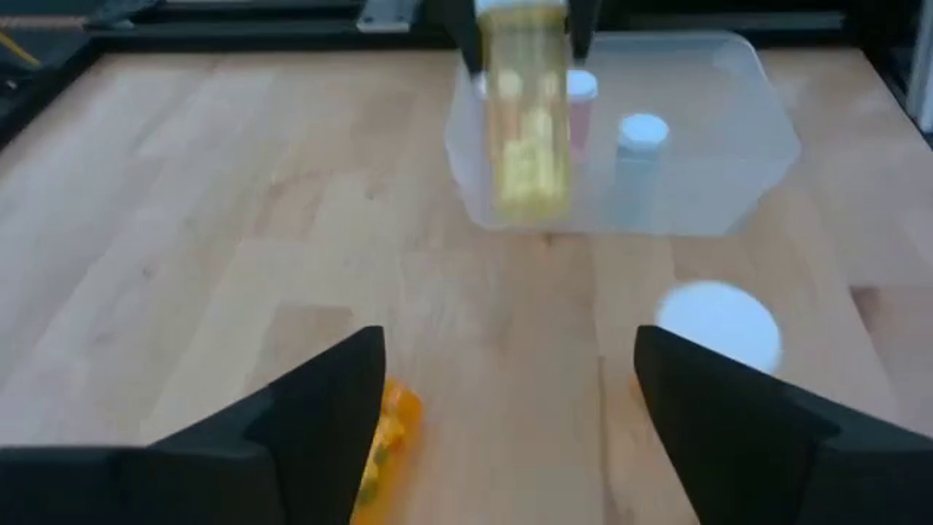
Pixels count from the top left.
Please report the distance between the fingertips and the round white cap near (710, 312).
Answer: 115 mm.
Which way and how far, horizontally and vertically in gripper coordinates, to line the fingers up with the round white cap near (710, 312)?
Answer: Right: 85 mm, down: 25 mm.
